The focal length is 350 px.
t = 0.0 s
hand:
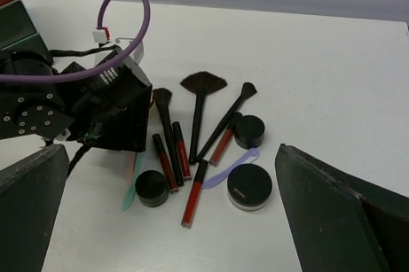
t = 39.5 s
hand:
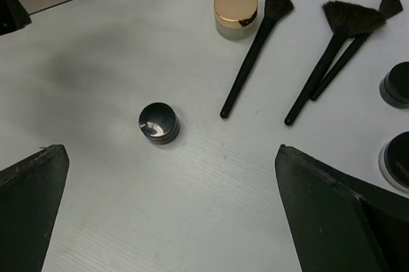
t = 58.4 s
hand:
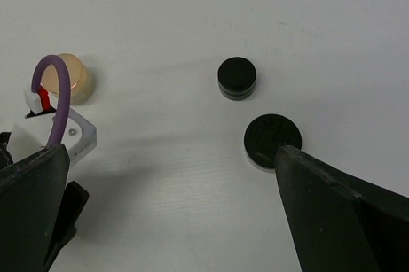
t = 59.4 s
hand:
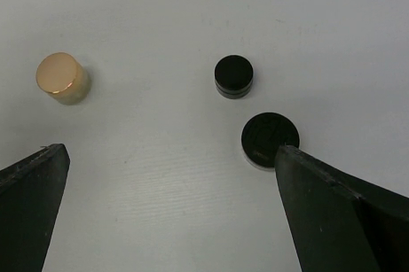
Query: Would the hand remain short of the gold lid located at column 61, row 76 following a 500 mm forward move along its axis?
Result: no
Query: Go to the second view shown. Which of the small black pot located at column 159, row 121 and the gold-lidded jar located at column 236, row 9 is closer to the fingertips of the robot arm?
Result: the small black pot
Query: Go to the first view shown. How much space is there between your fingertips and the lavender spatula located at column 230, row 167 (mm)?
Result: 396 mm
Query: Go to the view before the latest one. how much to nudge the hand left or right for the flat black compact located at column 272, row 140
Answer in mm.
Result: 112 mm right
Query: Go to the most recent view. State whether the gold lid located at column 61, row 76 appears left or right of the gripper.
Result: left
